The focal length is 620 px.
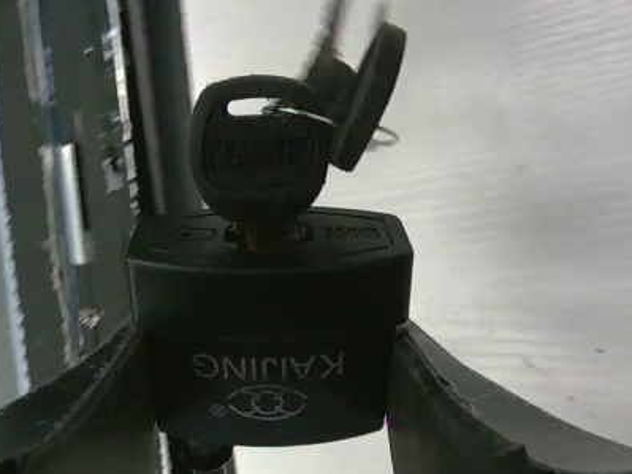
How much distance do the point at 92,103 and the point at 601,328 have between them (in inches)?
10.81

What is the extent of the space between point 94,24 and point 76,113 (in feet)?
0.162

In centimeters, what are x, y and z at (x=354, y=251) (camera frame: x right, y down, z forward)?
(0.7, 0.3, 12.3)

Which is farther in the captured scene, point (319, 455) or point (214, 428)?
point (319, 455)

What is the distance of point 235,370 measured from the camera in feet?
0.404

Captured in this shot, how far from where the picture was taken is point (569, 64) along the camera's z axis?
220 mm

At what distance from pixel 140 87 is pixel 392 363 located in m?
0.249

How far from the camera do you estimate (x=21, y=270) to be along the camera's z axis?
0.380 meters

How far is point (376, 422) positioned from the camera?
0.439 feet

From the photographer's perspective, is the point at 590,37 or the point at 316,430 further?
the point at 590,37

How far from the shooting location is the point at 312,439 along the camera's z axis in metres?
0.132

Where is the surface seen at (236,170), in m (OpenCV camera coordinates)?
(-0.015, -0.012, 0.115)

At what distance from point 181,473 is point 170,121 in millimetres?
190

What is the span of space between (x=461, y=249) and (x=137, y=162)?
180 mm

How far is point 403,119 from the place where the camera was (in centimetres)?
25.2

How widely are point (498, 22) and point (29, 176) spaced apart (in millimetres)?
280

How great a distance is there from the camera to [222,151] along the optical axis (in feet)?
0.372

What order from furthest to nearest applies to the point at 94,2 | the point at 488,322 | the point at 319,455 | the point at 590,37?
the point at 94,2, the point at 319,455, the point at 488,322, the point at 590,37

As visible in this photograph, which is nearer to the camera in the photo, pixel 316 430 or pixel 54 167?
pixel 316 430

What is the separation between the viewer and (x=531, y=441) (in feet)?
0.247

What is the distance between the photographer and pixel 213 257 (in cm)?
11.9

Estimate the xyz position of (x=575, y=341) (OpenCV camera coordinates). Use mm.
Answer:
(93, 38, 225)

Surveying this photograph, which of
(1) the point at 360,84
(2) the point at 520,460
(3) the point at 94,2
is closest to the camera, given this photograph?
(2) the point at 520,460
